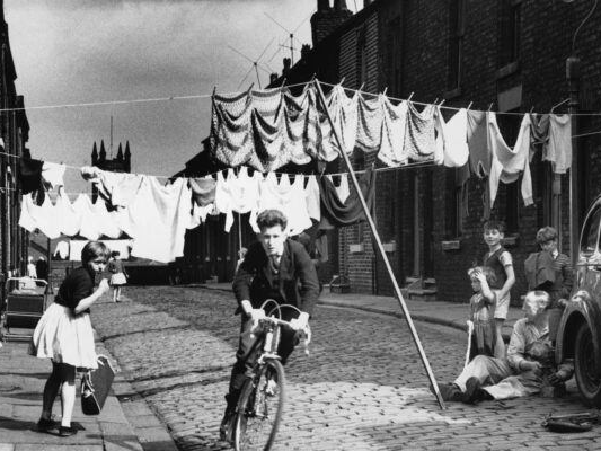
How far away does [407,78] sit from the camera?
27780 mm

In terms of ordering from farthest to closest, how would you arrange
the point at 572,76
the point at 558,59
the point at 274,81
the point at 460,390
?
the point at 274,81, the point at 558,59, the point at 572,76, the point at 460,390

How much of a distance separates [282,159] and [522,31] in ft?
23.4

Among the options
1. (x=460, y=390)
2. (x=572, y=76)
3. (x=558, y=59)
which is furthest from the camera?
(x=558, y=59)

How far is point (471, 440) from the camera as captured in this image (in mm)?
7693

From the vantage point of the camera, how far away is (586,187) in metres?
18.2

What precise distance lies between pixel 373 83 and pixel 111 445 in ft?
78.1

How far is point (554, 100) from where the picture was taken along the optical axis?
62.8ft

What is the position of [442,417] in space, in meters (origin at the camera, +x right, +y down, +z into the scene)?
(1.15, 1.55, 8.74)

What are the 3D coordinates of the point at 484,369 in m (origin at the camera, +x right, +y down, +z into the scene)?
(1.66, 1.30, 9.76)

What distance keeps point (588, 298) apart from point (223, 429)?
3.41m

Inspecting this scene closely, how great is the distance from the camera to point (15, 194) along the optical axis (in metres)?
33.6

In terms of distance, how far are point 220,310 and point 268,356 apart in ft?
61.6

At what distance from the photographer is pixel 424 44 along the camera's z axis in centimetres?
2651

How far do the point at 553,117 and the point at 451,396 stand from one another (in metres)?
8.25

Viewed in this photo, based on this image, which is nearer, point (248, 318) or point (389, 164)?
point (248, 318)

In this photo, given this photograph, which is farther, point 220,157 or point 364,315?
point 364,315

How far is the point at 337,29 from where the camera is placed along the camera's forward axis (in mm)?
33614

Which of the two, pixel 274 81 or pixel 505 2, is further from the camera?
pixel 274 81

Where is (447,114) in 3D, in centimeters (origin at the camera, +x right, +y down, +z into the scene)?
(332, -252, 2455)

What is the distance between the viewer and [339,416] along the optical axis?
898 cm

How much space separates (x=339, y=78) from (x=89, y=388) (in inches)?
1028

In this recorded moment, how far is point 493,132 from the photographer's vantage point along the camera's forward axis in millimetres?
16934
